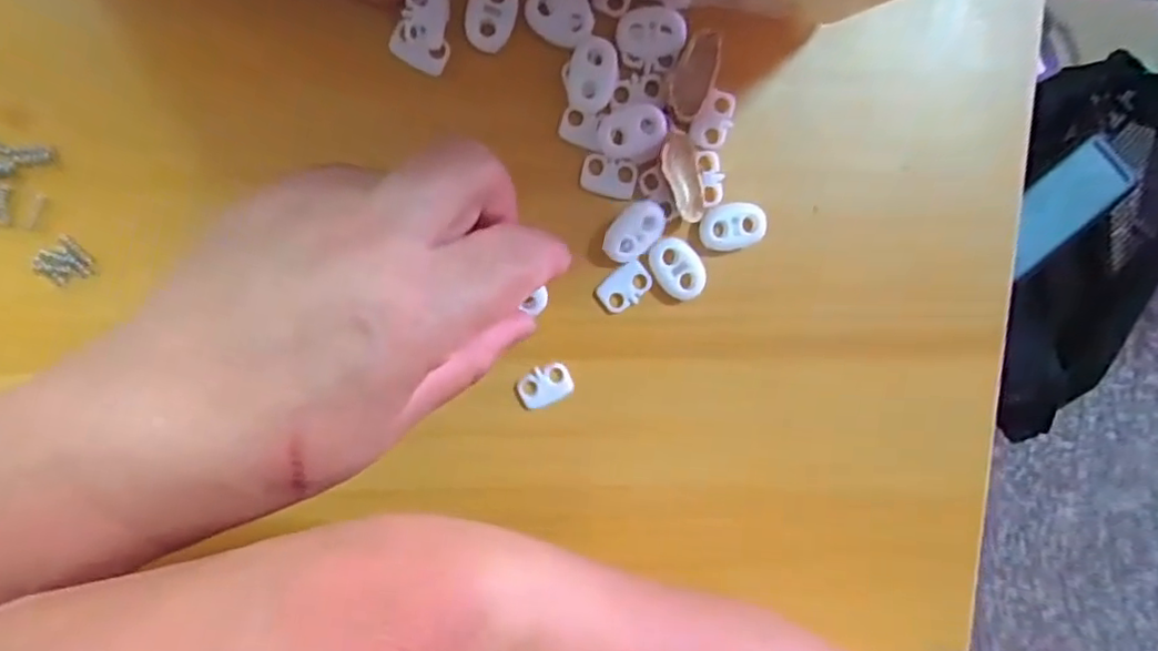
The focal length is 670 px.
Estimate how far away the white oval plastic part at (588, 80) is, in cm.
21.4
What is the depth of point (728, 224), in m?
0.224
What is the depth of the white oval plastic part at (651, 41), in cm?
21.4
